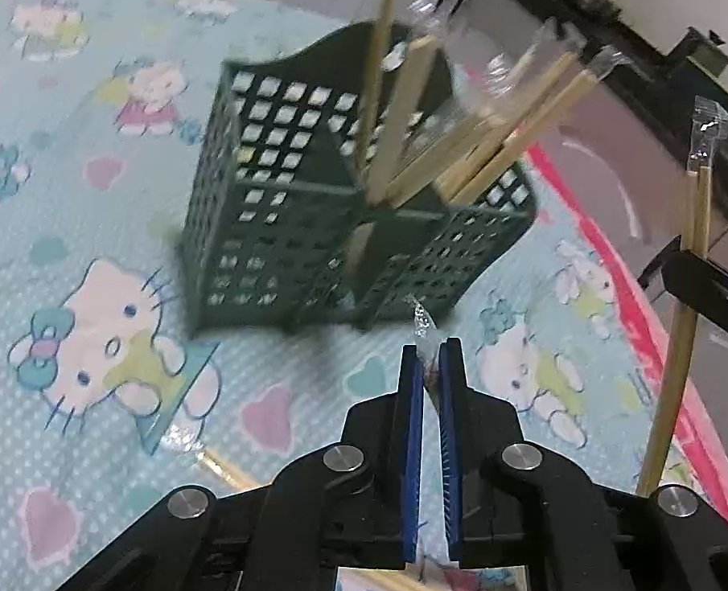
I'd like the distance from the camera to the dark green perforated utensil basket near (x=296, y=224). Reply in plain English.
As far as I can tell, the dark green perforated utensil basket near (x=296, y=224) is 218 mm from the camera.

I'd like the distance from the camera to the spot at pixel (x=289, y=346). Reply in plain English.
As far as I can tell, the spot at pixel (x=289, y=346) is 277 mm from the camera.

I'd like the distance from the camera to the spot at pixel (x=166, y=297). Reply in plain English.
As far as I can tell, the spot at pixel (x=166, y=297) is 261 mm from the camera.

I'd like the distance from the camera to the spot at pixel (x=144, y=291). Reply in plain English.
As far as I can tell, the spot at pixel (x=144, y=291) is 256 mm from the camera.

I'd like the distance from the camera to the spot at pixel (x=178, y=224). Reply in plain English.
As far as I can tell, the spot at pixel (x=178, y=224) is 295 mm from the camera.

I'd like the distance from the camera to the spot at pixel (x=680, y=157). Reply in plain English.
As far as I can tell, the spot at pixel (x=680, y=157) is 546 mm from the camera.

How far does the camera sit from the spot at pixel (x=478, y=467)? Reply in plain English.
From where the picture was taken, the spot at pixel (x=478, y=467) is about 79 mm away.

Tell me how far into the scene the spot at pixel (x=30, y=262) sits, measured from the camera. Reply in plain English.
The estimated depth of the spot at pixel (x=30, y=262) from the camera is 228 mm.

